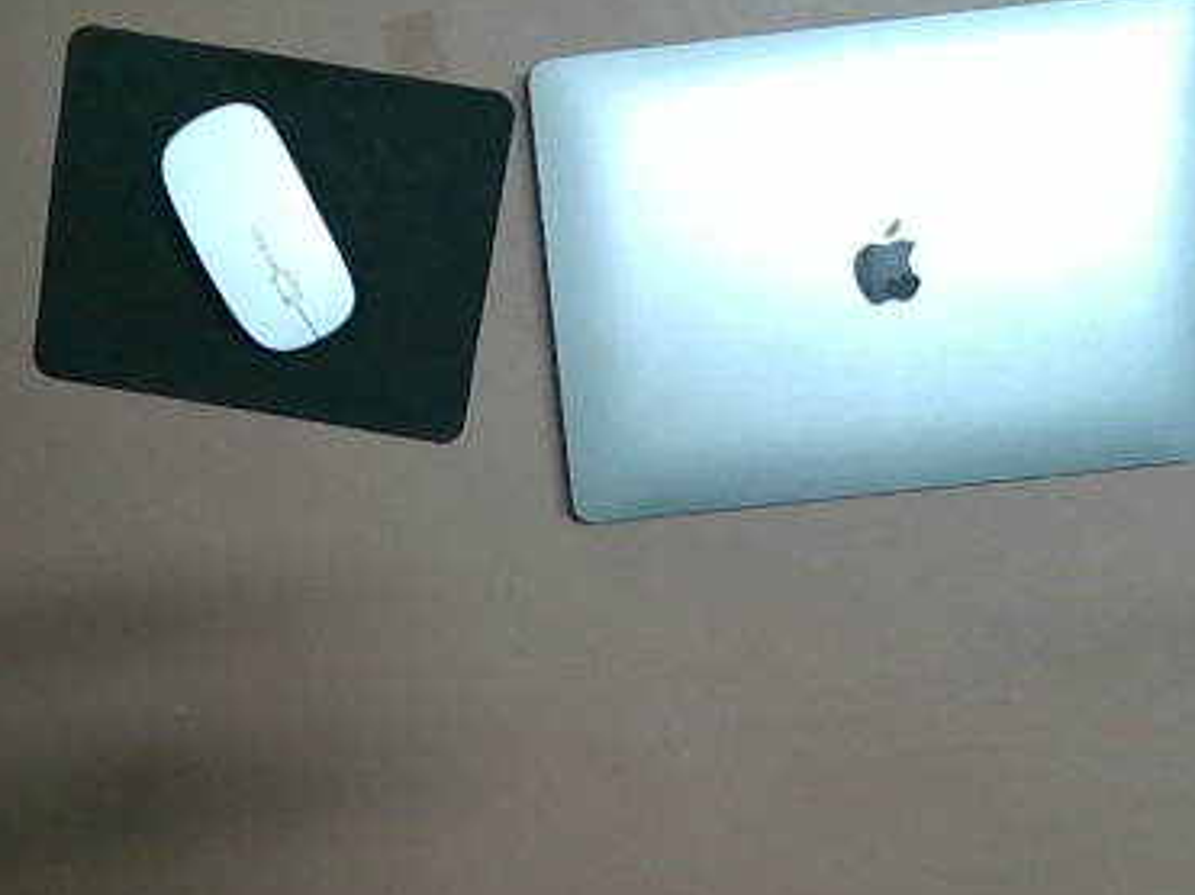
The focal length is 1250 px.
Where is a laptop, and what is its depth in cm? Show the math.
Position in the image: (887, 255)
Edge pixels: (866, 27), (915, 488)
Size in the image = sqrt((915 - 866)^2 + (488 - 27)^2) = 464 px
Physical size ≈ 20.9 cm
Depth = focal length * physical size / size in the image = 1250 * 20.9 / 464 = 56.3 cm
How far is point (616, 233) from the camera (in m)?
0.569
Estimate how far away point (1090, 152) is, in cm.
55.8
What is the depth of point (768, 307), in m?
0.572
